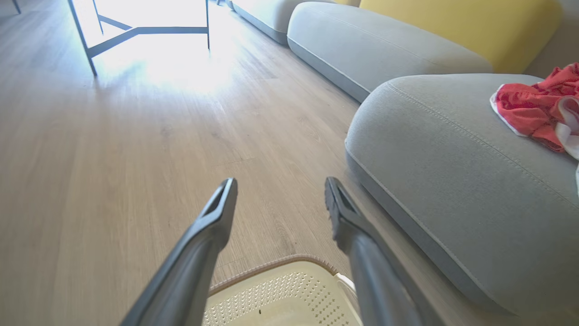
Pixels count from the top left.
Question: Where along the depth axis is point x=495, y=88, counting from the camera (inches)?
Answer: around 20.5 inches

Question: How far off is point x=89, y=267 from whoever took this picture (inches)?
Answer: around 17.4 inches

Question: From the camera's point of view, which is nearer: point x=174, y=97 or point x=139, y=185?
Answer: point x=139, y=185

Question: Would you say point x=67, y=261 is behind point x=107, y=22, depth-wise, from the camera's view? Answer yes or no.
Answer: no

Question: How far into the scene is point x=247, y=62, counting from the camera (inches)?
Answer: around 53.4 inches

